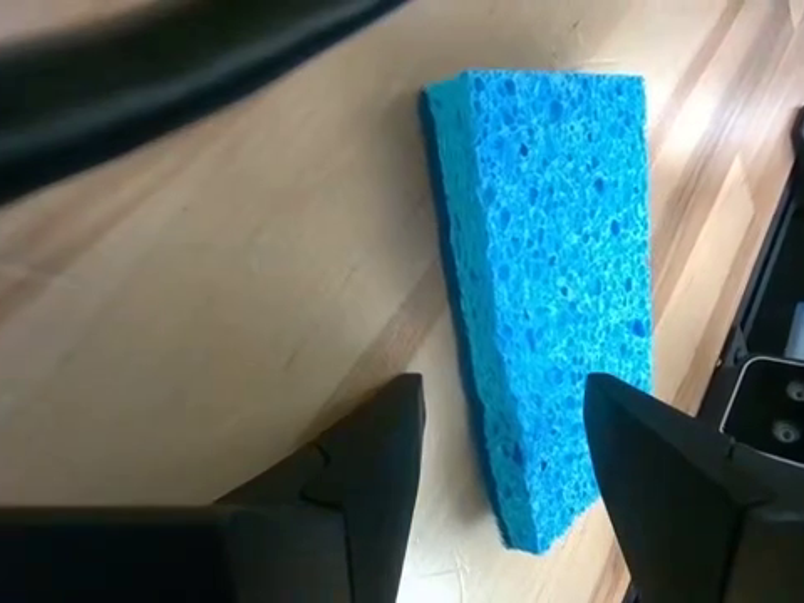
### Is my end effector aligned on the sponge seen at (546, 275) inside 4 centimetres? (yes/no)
Yes.

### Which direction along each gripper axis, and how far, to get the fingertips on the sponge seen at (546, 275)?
Right: 0.9 centimetres / up: 2.2 centimetres / forward: 1.4 centimetres.

